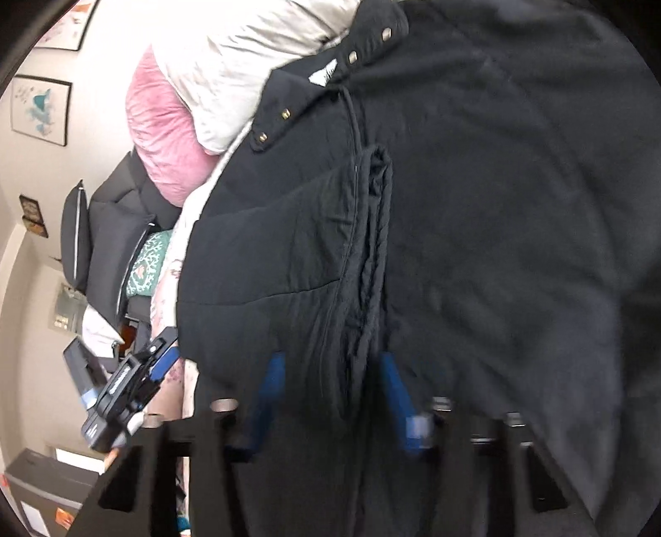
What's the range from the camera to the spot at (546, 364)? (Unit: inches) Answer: Around 2.5 in
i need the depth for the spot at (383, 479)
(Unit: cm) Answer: Around 9.4 cm
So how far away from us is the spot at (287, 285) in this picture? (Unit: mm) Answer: Around 179 mm
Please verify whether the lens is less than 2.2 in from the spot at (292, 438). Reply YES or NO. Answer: NO
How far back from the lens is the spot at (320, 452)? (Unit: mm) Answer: Around 121 mm
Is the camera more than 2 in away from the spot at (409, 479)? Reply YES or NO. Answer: YES
